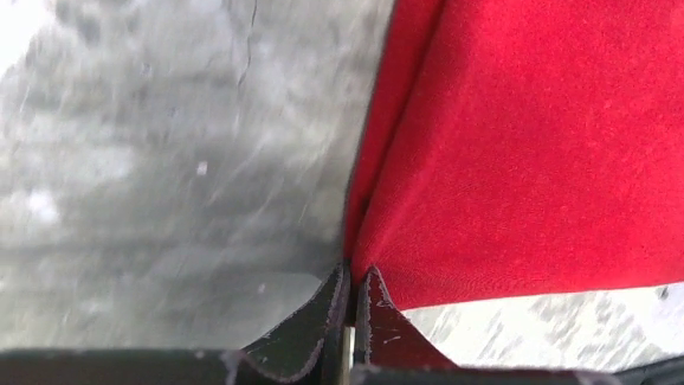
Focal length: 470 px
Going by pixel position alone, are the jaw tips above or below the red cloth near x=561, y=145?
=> Below
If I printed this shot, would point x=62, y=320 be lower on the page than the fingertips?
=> Yes
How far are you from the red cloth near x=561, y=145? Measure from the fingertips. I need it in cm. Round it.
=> About 9 centimetres
